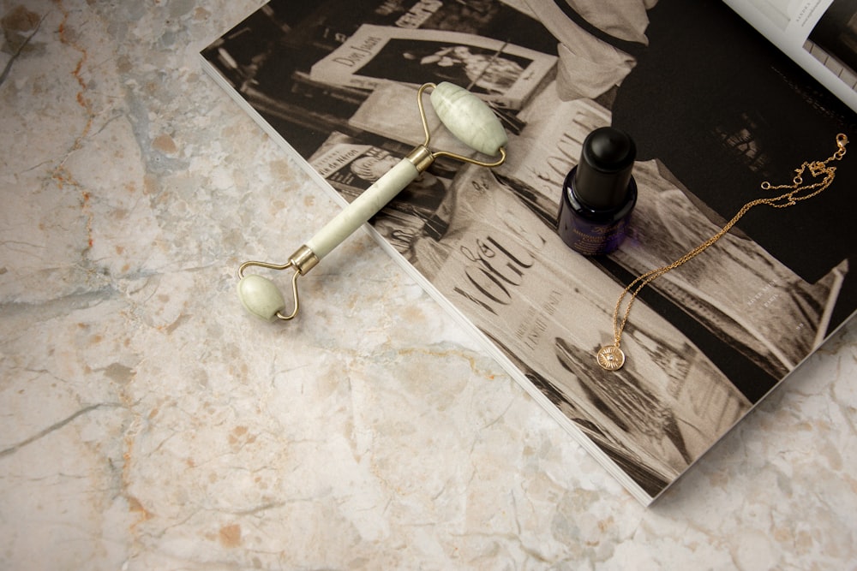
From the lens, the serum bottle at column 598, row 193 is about 51.9 cm away.
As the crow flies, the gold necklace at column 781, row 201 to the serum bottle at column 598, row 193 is 9.8 cm.
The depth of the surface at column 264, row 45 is 62.4 cm.
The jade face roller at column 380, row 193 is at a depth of 56.6 cm.
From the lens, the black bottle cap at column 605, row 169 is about 50.3 cm away.
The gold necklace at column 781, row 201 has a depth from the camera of 56.3 cm.
